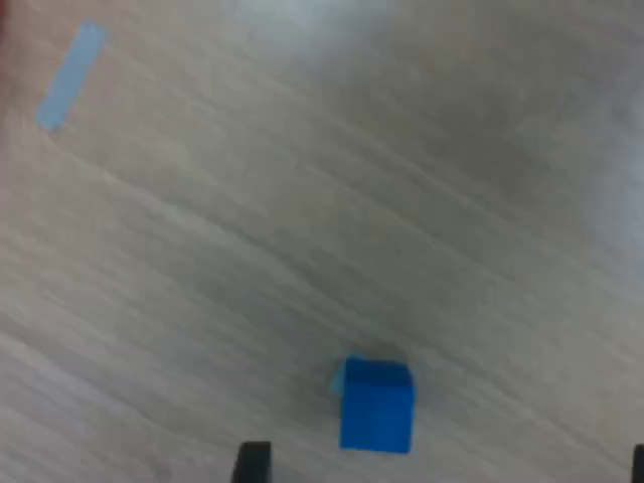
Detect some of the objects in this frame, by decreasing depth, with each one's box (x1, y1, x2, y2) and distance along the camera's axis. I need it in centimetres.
1. light blue tape strip: [36, 22, 107, 131]; 23.1 cm
2. blue cube: [340, 357, 415, 453]; 22.1 cm

